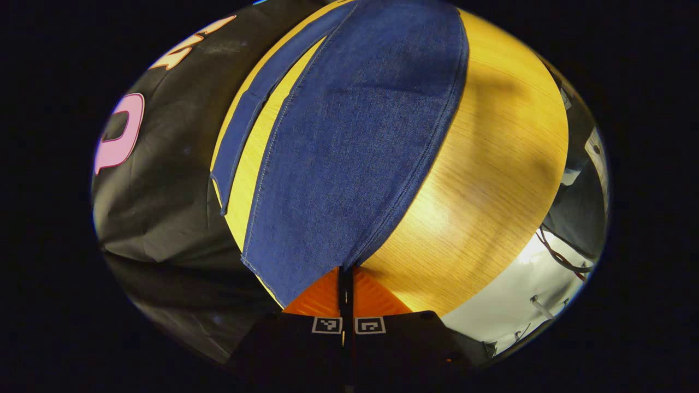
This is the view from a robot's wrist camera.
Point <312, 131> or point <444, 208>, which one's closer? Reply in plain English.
Point <444, 208> is nearer the lens.
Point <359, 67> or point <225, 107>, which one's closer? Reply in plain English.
Point <359, 67> is nearer the lens.
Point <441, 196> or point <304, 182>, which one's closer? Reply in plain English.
Point <441, 196> is nearer the lens.
